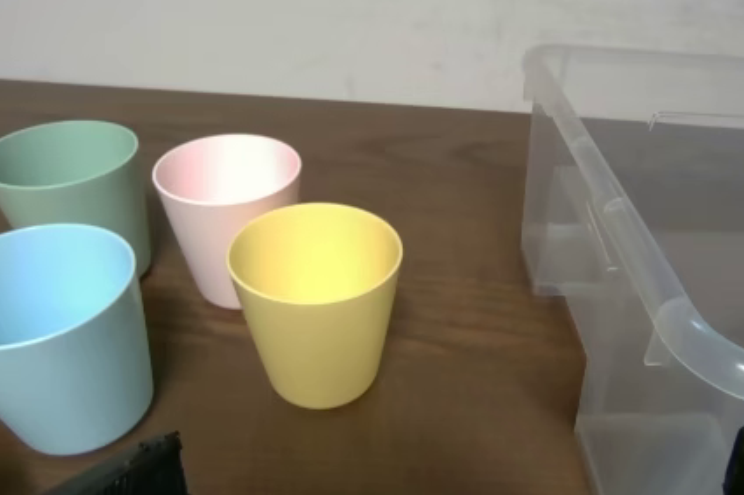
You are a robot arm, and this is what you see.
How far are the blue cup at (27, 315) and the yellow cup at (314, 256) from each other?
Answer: 13.5 cm.
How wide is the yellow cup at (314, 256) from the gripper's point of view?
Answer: 6.8 cm.
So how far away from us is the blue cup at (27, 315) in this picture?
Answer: 26.4 cm.
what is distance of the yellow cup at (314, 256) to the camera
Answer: 29.8 cm.
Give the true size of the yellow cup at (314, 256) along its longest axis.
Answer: 10.0 cm.
